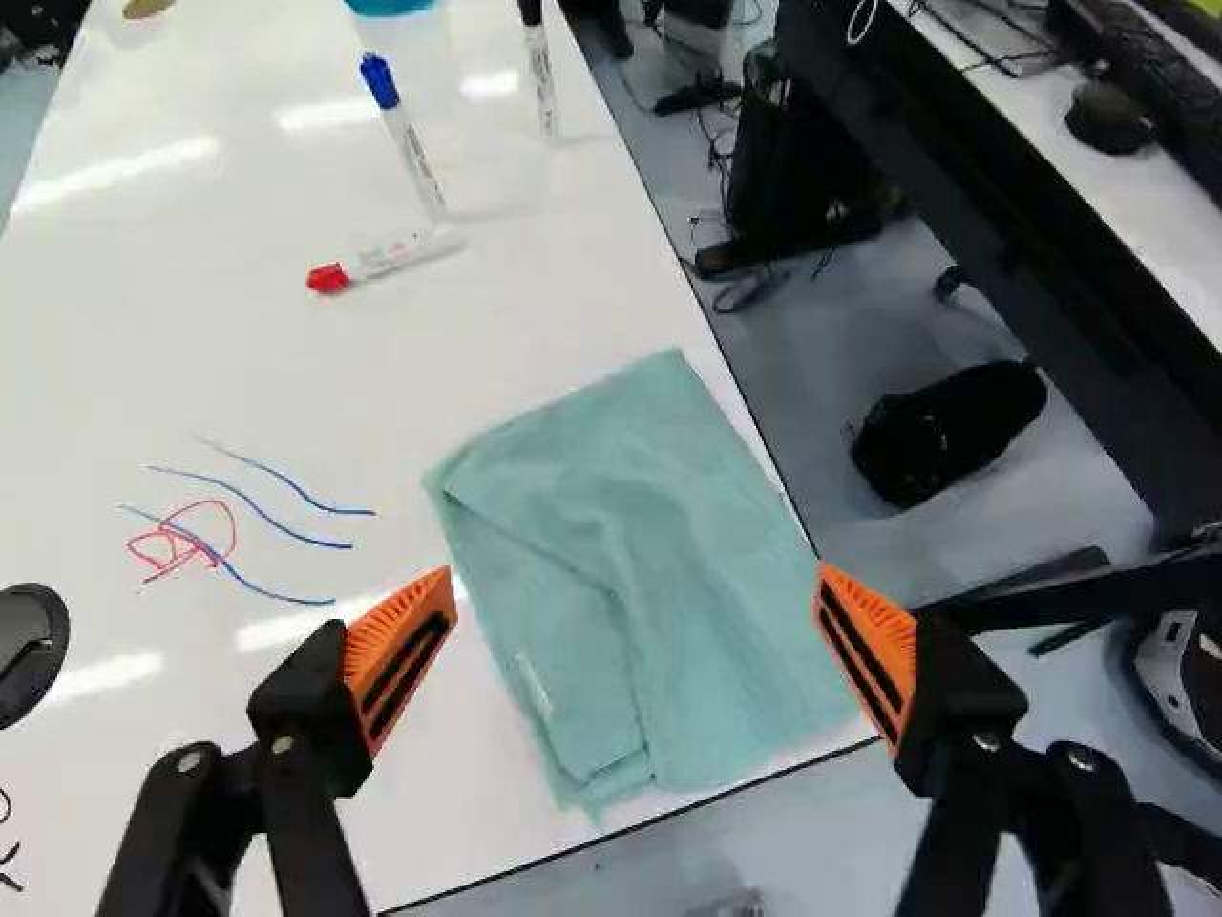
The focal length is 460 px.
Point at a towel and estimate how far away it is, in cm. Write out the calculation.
Location: (621, 505)
Edge pixels: (557, 397), (732, 779)
Apparent span = sqrt((732 - 557)^2 + (779 - 397)^2) = 420 px
True span ≈ 24.6 cm
Depth = focal length * true span / apparent span = 460 * 24.6 / 420 = 26.9 cm
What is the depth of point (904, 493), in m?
1.048
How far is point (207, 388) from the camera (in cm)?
33.7
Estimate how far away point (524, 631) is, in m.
0.264
